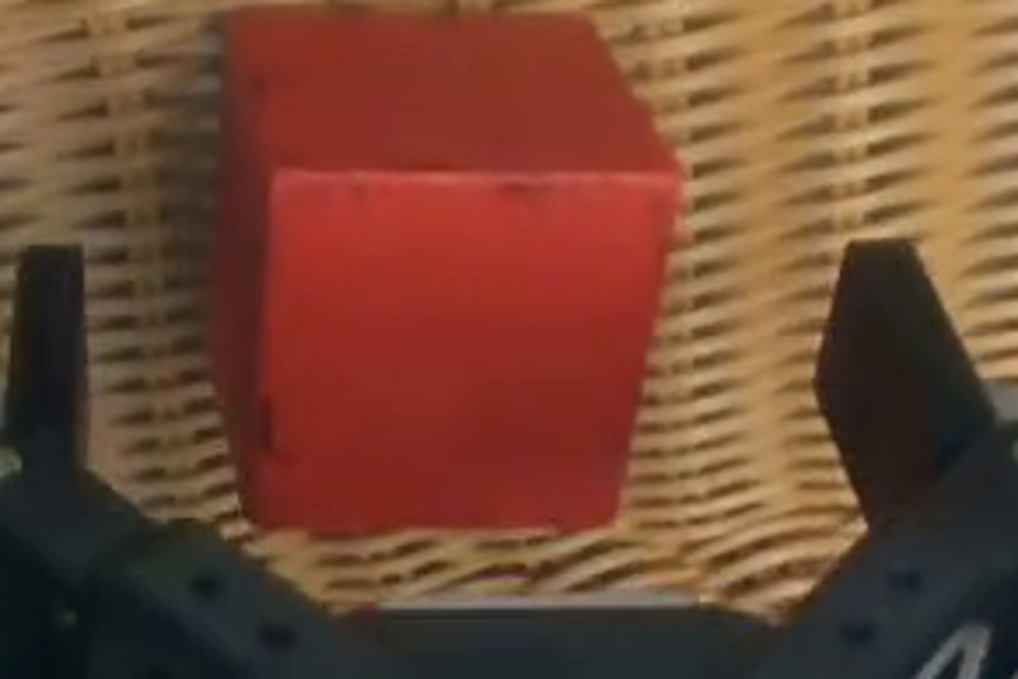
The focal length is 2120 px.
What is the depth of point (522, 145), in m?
0.253
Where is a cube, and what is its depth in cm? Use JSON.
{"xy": [435, 260], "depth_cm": 25.1}
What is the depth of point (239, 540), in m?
0.337
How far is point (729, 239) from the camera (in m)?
0.314
